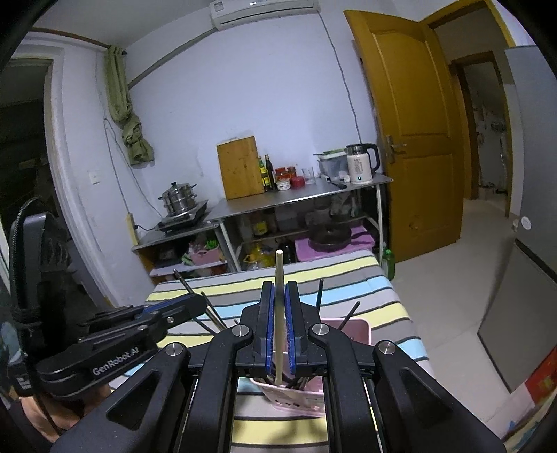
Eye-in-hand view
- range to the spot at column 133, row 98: 1.28 m
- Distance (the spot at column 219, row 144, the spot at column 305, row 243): 0.99 m
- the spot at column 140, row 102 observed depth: 1.31 m
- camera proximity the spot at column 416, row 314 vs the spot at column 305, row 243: the spot at column 416, row 314
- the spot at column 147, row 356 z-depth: 0.09 m
